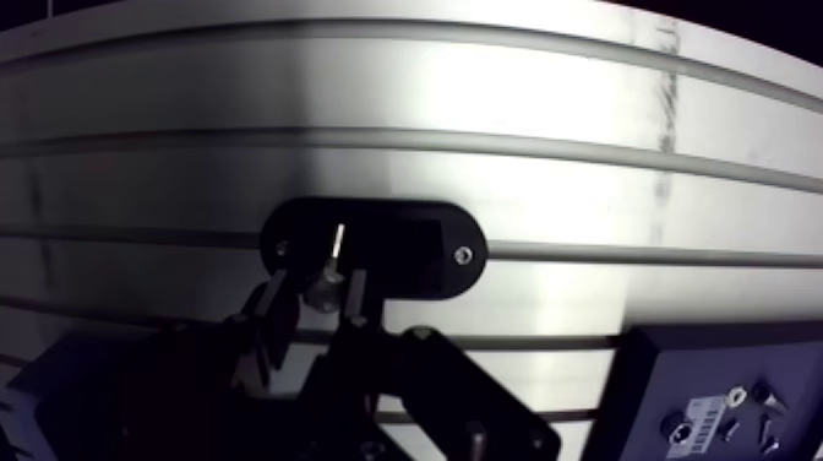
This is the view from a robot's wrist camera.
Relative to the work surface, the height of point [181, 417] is 13.7 cm.
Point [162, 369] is 11.8 cm above the work surface.
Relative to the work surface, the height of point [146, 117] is 0.0 cm.
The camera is 21.0 cm above the work surface.
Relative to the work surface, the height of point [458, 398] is 12.0 cm.
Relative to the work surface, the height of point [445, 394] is 11.6 cm.
